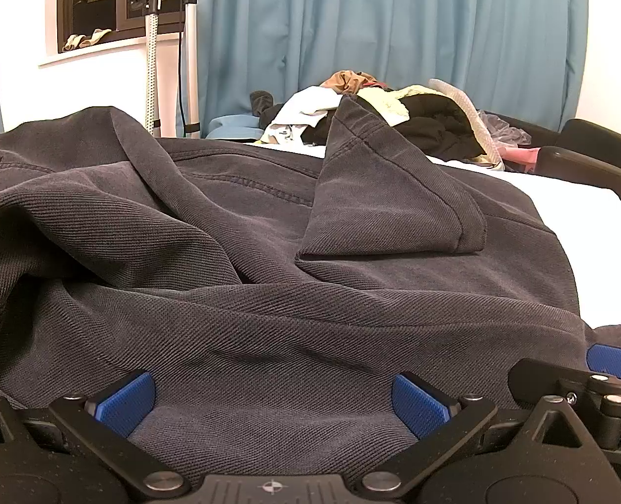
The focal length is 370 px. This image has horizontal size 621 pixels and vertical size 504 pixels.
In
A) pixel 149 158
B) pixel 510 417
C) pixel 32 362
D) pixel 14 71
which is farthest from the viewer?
pixel 14 71

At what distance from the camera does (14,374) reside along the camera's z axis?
0.362ft

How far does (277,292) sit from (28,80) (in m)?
1.73

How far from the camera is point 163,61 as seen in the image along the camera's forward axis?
3.545ft

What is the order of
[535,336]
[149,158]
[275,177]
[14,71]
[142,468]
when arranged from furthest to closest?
1. [14,71]
2. [275,177]
3. [149,158]
4. [535,336]
5. [142,468]

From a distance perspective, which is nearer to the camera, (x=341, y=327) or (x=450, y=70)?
(x=341, y=327)

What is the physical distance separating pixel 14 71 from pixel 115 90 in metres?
0.55

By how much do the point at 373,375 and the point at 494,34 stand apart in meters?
1.59

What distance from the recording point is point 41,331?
0.402ft

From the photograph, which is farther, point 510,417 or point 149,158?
point 149,158

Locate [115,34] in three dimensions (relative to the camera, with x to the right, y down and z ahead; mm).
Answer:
(-770, -934, 1177)

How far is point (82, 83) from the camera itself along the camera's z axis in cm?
118.4

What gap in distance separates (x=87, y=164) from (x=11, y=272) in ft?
0.59

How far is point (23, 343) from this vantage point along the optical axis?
118mm

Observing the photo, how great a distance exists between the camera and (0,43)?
3.252 feet

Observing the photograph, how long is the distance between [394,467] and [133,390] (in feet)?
0.29

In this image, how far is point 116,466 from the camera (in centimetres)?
5.7

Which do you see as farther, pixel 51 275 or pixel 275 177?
pixel 275 177

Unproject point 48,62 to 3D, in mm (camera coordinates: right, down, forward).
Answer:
(-1054, -836, 1102)

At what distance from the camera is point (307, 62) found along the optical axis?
4.034 feet

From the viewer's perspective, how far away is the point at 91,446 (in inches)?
2.40

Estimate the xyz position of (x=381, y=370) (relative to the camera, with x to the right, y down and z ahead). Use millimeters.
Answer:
(29, 46, 139)

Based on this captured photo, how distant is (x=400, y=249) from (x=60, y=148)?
11.19 inches
